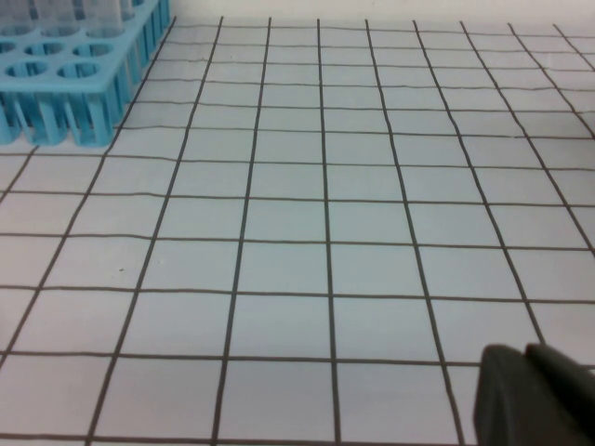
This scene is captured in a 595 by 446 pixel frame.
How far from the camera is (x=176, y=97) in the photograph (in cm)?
41.0

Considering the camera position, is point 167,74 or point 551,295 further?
point 167,74

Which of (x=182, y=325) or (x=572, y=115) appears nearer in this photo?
(x=182, y=325)

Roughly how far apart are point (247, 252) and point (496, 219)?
0.143 meters

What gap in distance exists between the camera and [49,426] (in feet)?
0.709

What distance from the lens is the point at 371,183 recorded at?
1.118 feet

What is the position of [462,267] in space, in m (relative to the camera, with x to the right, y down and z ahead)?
(0.089, 0.019, 0.289)

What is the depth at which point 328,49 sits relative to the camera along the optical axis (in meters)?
0.482

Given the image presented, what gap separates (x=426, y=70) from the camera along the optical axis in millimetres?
460

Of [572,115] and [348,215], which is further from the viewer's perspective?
[572,115]

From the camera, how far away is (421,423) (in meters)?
0.223

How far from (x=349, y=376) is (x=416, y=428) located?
0.034 m

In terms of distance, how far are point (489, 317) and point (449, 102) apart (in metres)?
0.208

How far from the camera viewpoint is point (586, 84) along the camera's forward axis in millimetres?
451

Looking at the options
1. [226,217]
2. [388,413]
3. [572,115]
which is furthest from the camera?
[572,115]

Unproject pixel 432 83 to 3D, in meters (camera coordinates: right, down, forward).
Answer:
(0.112, -0.116, 0.443)

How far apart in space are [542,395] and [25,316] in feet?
0.755

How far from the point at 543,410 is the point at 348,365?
16.1 centimetres

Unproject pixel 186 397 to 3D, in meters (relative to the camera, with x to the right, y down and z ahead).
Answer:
(-0.042, 0.067, 0.227)

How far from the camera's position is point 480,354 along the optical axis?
0.249 metres

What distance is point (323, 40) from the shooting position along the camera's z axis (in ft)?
1.623

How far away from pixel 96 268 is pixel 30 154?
0.116 meters

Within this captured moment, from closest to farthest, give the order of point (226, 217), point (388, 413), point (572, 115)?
point (388, 413)
point (226, 217)
point (572, 115)
